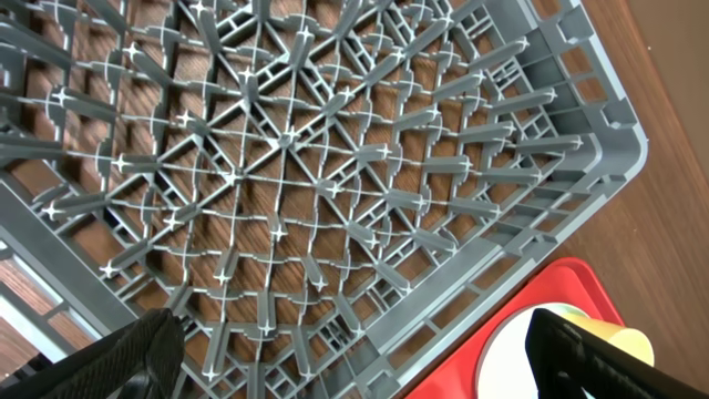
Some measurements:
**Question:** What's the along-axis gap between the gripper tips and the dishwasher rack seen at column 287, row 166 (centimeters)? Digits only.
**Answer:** 26

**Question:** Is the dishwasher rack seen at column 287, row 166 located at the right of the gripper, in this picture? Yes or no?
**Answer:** no

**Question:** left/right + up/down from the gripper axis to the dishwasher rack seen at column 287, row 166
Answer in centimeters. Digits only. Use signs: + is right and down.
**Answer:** [-7, 5]

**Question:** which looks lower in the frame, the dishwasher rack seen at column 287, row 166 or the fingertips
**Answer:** the fingertips

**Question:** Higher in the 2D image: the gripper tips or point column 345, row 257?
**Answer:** point column 345, row 257

